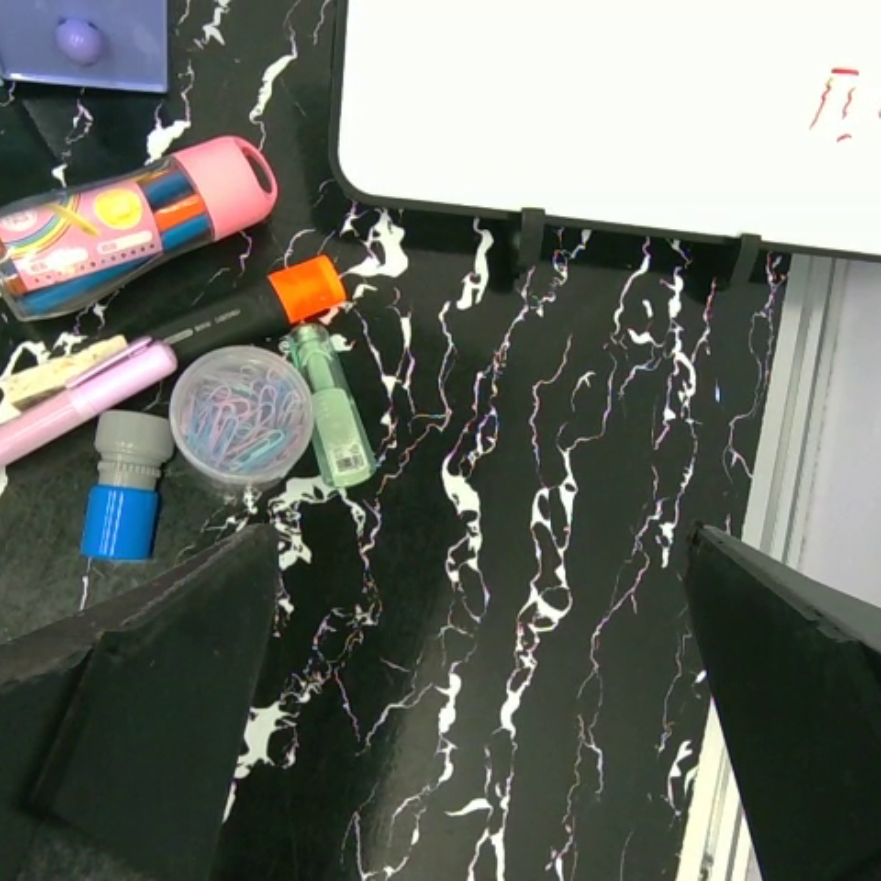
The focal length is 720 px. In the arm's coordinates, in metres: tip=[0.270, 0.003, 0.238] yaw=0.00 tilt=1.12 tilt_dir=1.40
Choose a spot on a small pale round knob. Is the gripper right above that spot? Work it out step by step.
Small pale round knob: at (79, 41)
Going straight down, the gripper lands at: (335, 581)
Offset right in the image ≈ -0.130 m
Offset up in the image ≈ 0.235 m
Image right, in the arm's axes = (cos(yaw), sin(yaw)) = (cos(0.00), sin(0.00)) = (1.000, 0.000)
Image up, in the arm's axes = (-sin(yaw), cos(yaw)) = (0.000, 1.000)
Move = offset right * image right + offset up * image up = -0.130 * (1.000, 0.000) + 0.235 * (0.000, 1.000) = (-0.130, 0.235) m
New position = tip + move = (0.270, 0.003) + (-0.130, 0.235) = (0.140, 0.238) m
Length of the move = sqrt((-0.130)^2 + 0.235^2) = 0.269 m
Lined up (within 0.02 m)? 0.269 >= 0.02, so no
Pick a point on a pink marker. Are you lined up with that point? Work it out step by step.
Pink marker: at (144, 362)
Going straight down, the gripper lands at: (335, 581)
Offset right in the image ≈ -0.092 m
Offset up in the image ≈ 0.092 m
Image right, in the arm's axes = (cos(yaw), sin(yaw)) = (cos(0.00), sin(0.00)) = (1.000, 0.000)
Image up, in the arm's axes = (-sin(yaw), cos(yaw)) = (0.000, 1.000)
Move = offset right * image right + offset up * image up = -0.092 * (1.000, 0.000) + 0.092 * (0.000, 1.000) = (-0.092, 0.092) m
New position = tip + move = (0.270, 0.003) + (-0.092, 0.092) = (0.178, 0.095) m
Length of the move = sqrt((-0.092)^2 + 0.092^2) = 0.130 m
Lined up (within 0.02 m)? 0.130 >= 0.02, so no
